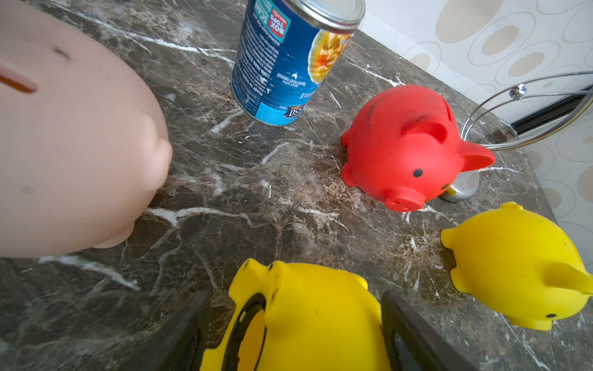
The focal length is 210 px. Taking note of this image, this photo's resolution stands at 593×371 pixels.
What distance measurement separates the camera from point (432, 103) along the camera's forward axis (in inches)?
7.08

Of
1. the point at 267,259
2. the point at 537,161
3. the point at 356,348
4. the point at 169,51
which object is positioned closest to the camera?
the point at 356,348

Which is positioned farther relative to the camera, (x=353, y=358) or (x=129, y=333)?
(x=129, y=333)

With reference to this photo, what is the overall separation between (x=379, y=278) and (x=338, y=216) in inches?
2.92

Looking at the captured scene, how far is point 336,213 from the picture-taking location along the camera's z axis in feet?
0.73

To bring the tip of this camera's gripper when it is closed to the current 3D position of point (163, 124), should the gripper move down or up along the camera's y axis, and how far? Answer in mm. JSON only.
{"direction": "up", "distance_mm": 81}

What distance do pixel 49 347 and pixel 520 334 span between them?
499 millimetres

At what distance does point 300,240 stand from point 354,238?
0.07 metres

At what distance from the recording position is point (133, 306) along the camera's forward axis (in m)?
0.13

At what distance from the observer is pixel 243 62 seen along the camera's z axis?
0.596ft

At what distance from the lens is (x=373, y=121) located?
196 mm

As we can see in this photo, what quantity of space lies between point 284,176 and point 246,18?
12.8cm

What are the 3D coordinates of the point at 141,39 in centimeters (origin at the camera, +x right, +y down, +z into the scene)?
(-14.3, -12.9, 19.5)

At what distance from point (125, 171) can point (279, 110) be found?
0.14m

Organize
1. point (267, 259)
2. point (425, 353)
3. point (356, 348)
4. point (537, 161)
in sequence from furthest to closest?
1. point (537, 161)
2. point (267, 259)
3. point (356, 348)
4. point (425, 353)

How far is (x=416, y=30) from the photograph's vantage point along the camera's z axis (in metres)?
0.43

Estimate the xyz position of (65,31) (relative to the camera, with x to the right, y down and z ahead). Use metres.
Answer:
(-0.088, -0.056, 0.080)

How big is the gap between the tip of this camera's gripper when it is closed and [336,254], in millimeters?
120

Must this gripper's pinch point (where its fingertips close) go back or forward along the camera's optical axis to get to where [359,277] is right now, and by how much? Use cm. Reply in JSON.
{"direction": "forward", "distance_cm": 2.4}

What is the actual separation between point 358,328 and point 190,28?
0.948 feet

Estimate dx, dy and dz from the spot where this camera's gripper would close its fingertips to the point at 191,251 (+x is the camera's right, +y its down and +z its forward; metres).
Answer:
(-0.076, -0.004, 0.060)

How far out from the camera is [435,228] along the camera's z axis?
28.7 cm

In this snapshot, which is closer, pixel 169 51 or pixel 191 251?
pixel 191 251

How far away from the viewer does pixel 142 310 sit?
133 mm

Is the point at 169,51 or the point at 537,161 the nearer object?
the point at 169,51

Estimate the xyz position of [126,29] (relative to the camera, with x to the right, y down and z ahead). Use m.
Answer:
(-0.155, -0.135, 0.191)

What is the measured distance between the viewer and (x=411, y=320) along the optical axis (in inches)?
2.93
